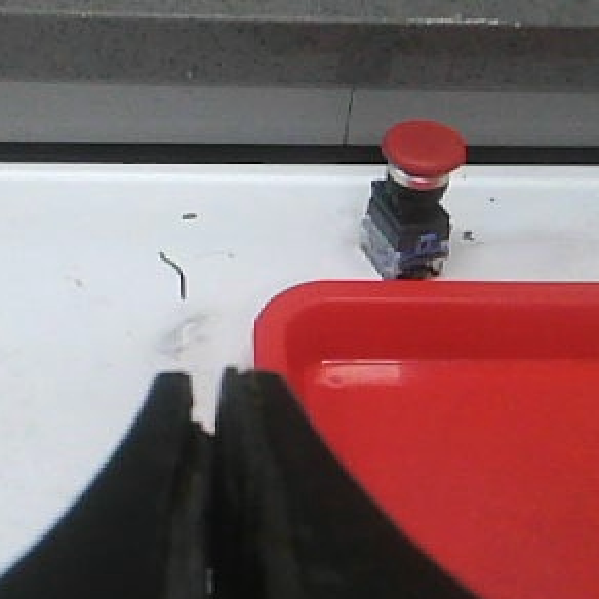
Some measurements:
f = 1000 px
A card covers exactly one half of the image, left or right. Which half must it be if the dark red cap at column 423, row 148 is hidden?
A: right
B: left
A
Suppose the arm on whichever side of the frame is closer handles the dark red cap at column 423, row 148. Is that the right-side arm?
A: yes
B: no
A
